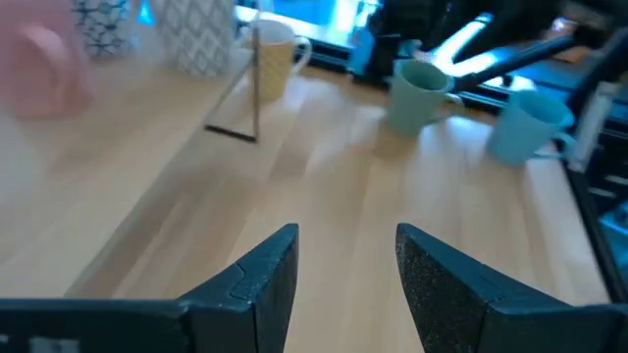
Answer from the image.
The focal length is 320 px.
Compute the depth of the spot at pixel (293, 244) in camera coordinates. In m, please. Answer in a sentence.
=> It's roughly 0.090 metres from the lens.
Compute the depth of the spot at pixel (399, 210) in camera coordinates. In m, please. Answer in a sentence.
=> It's roughly 0.446 metres from the lens.
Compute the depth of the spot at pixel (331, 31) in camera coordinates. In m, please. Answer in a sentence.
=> It's roughly 0.722 metres from the lens.
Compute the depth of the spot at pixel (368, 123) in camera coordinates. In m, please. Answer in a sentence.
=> It's roughly 0.558 metres from the lens.
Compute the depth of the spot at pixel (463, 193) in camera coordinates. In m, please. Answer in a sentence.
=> It's roughly 0.481 metres from the lens.
